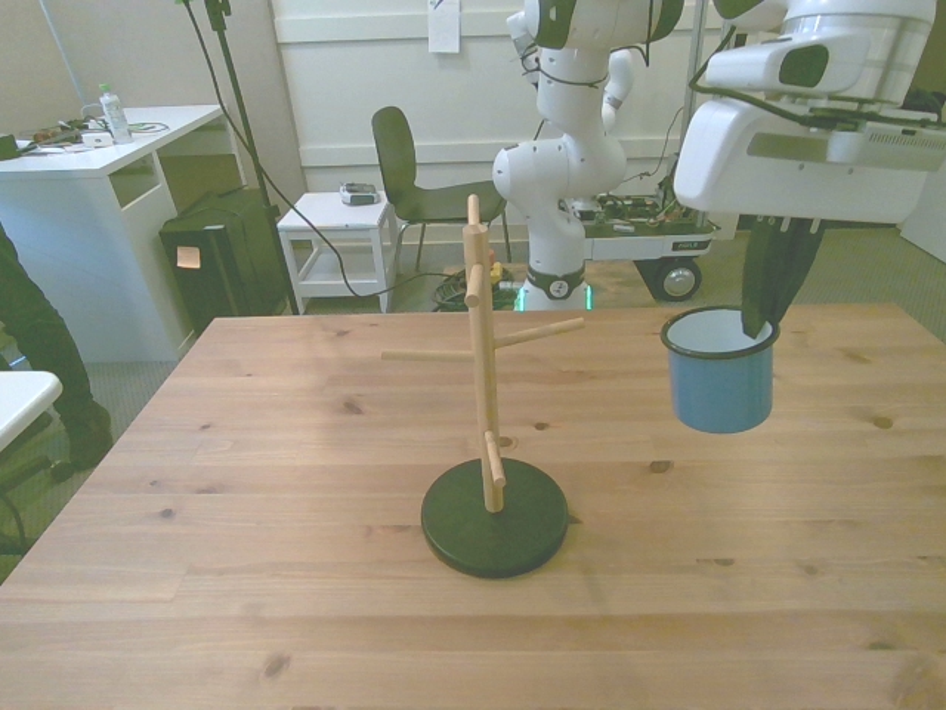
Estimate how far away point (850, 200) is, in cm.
42.7
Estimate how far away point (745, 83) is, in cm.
37.0
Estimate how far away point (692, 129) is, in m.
0.406
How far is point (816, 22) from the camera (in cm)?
36.9
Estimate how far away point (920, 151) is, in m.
0.424
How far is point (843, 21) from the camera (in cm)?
35.8
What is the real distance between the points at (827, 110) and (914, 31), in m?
0.058
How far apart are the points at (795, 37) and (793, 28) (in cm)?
0.8
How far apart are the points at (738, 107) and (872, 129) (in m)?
0.109
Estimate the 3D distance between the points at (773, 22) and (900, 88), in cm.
12.2
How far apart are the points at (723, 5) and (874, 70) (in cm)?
14.2
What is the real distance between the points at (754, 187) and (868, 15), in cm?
11.3
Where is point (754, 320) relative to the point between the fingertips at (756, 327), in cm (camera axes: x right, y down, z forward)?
-0.8, -0.5, -1.4
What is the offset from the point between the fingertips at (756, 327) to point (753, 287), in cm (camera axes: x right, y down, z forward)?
-1.2, -3.1, -1.9
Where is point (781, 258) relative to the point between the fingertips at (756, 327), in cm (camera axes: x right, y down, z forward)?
0.1, -5.2, -3.8
